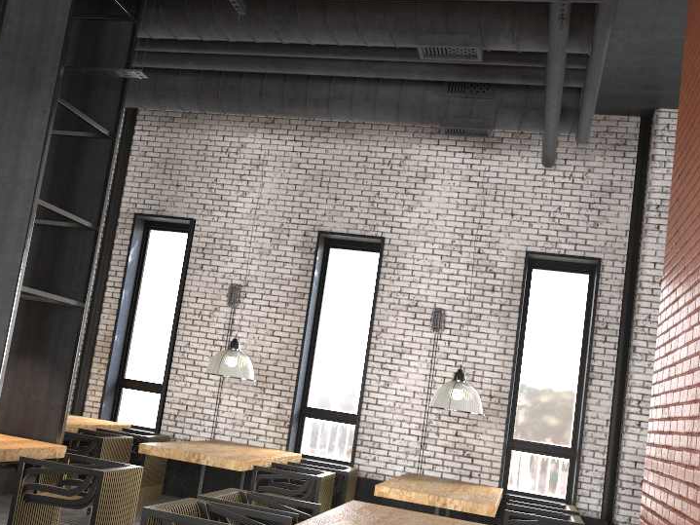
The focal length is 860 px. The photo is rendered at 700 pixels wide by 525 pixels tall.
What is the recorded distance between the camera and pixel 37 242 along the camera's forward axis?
6942 millimetres

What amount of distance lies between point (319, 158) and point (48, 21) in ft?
15.6

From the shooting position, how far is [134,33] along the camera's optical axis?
7066mm

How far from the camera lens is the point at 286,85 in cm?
892

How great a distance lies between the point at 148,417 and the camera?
10652 mm

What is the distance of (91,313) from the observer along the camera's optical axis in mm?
10646

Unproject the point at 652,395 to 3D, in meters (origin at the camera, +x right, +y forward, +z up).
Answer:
(1.99, 5.80, -0.88)

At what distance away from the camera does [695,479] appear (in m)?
4.06

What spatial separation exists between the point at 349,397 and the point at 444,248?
208 cm

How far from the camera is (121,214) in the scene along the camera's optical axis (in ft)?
35.8

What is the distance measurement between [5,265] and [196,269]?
15.6 feet

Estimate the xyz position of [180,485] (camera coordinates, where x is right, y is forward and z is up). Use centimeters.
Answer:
(-200, 1006, -264)

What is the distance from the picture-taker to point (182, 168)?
10.8 meters

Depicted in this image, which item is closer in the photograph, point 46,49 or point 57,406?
point 46,49

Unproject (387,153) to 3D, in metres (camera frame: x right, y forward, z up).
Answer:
(0.45, 10.34, 1.30)

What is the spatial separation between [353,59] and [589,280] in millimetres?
3768

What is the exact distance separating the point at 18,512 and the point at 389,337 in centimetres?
506

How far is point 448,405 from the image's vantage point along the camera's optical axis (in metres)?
8.01

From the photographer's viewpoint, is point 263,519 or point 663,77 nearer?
point 263,519

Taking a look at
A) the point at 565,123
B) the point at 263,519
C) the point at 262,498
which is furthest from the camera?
the point at 565,123

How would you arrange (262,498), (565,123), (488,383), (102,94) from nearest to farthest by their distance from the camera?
(262,498) < (102,94) < (565,123) < (488,383)

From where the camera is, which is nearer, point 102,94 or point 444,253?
point 102,94

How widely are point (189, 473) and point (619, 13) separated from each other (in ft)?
22.1
